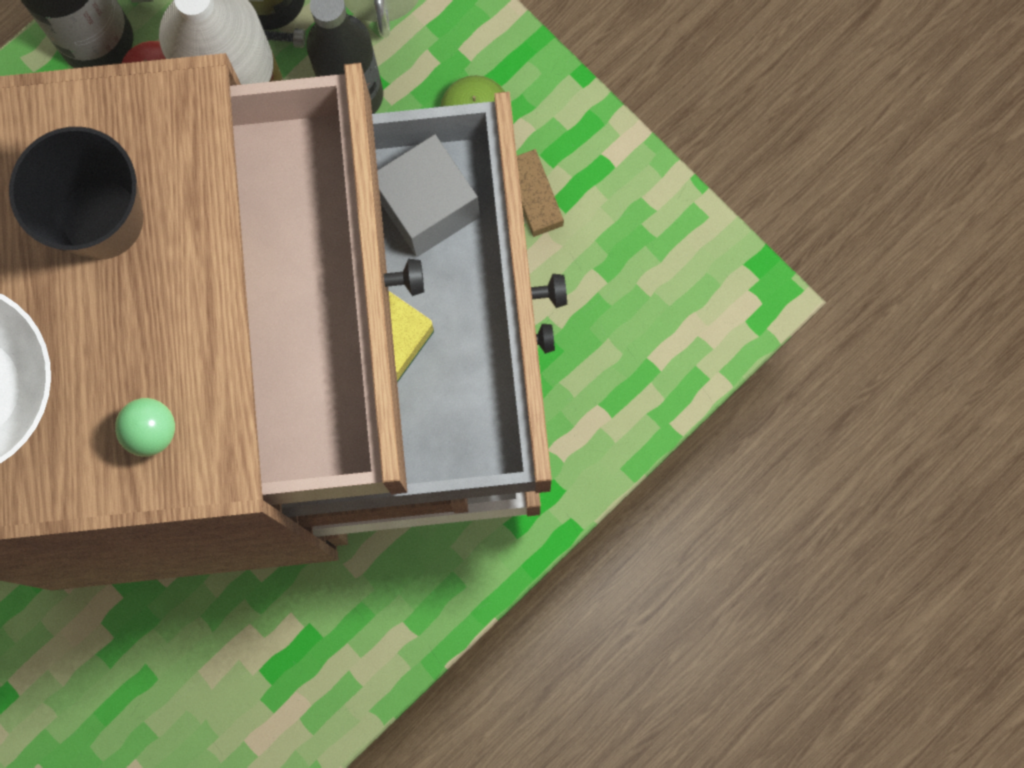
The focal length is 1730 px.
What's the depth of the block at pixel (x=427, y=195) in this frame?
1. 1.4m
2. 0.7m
1
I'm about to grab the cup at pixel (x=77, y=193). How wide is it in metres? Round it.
0.1m
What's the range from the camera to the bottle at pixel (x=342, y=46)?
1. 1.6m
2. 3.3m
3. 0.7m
1
